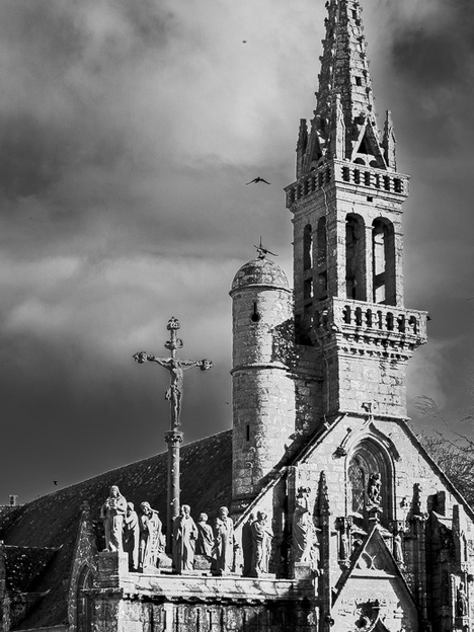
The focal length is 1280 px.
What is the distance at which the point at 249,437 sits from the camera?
1753 inches

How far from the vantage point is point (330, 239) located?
47.8m

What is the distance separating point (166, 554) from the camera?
34754mm

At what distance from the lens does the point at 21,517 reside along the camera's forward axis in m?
67.3

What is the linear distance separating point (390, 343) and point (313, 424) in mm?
4304

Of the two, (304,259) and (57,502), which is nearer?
(304,259)

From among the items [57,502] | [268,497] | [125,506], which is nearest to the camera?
[125,506]

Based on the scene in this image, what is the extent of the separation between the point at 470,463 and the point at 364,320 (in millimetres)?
6502

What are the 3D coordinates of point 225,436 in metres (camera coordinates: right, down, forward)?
(-0.47, 4.79, 50.85)

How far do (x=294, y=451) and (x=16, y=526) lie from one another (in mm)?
26256

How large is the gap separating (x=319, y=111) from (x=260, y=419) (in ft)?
44.1

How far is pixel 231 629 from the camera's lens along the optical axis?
33896 mm

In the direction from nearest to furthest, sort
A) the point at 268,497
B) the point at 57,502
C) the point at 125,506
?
1. the point at 125,506
2. the point at 268,497
3. the point at 57,502

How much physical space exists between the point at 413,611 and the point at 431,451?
1216 cm

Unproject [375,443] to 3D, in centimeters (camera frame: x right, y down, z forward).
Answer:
(498, 457, 4566)

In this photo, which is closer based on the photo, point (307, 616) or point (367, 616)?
point (307, 616)

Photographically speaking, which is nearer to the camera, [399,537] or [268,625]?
[268,625]

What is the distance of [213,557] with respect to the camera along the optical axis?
114ft

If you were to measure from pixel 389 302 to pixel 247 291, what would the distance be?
19.3 feet

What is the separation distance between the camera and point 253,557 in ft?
116

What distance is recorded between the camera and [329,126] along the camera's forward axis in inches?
1961

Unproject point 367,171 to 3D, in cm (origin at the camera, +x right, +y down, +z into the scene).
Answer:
(497, -550, 4891)

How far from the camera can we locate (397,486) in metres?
45.3
